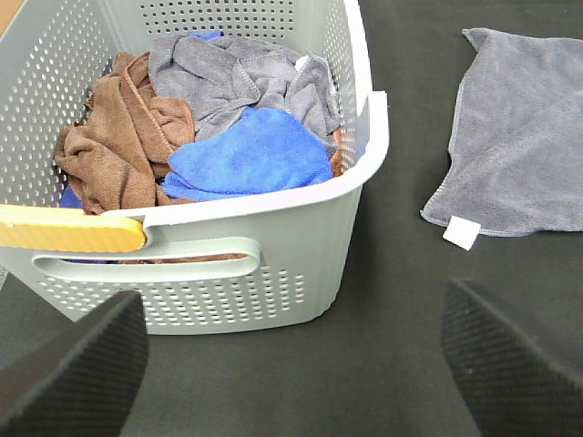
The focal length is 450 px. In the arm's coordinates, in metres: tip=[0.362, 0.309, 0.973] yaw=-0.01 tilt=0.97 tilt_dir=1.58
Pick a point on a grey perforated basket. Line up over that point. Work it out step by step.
Grey perforated basket: at (272, 273)
Where the gripper would land: below the picture
Gap right in the picture ≈ -0.012 m
Gap up in the picture ≈ 0.076 m
Picture right, in the arm's axes = (cos(yaw), sin(yaw)) = (cos(-0.01), sin(-0.01)) = (1.000, -0.010)
Picture up, in the arm's axes = (-sin(yaw), cos(yaw)) = (0.010, 1.000)
Move = gap right × picture right + gap up × picture up = -0.012 × (1.000, -0.010) + 0.076 × (0.010, 1.000) = (-0.011, 0.076) m
New position = tip + move = (0.362, 0.309) + (-0.011, 0.076) = (0.351, 0.385) m
Length of the move = √((-0.011)² + 0.076²) = 0.077 m
Lined up already (within 0.02 m)? 0.077 ≥ 0.02, so no
